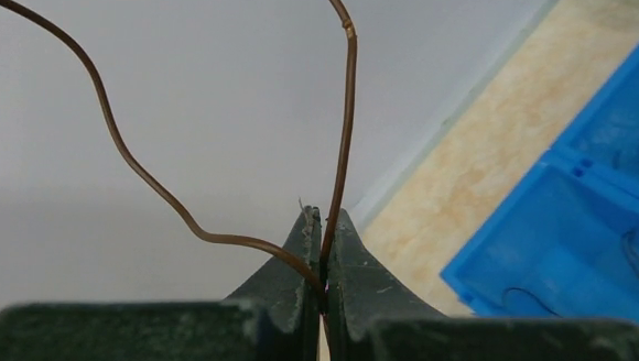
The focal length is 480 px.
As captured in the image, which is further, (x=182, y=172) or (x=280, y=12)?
(x=182, y=172)

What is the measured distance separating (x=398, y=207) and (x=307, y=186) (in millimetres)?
127

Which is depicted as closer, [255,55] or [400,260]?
[255,55]

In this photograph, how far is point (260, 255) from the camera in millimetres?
673

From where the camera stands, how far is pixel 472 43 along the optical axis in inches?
25.20

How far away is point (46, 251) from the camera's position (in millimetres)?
533

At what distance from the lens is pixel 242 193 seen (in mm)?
608

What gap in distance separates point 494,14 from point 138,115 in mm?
474

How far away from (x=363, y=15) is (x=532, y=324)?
0.56 m

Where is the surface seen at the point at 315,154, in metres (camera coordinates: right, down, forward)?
(-0.005, -0.034, 0.626)

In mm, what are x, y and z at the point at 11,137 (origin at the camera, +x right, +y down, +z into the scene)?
(-299, -42, 461)

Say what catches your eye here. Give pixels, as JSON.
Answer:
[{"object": "thin brown cable", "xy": [112, 132]}]

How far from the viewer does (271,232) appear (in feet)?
2.17

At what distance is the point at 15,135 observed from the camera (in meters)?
0.46

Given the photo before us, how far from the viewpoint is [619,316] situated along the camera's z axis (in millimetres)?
426

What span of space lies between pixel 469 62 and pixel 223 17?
13.87 inches

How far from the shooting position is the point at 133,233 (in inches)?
22.43

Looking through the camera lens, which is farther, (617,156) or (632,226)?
(617,156)
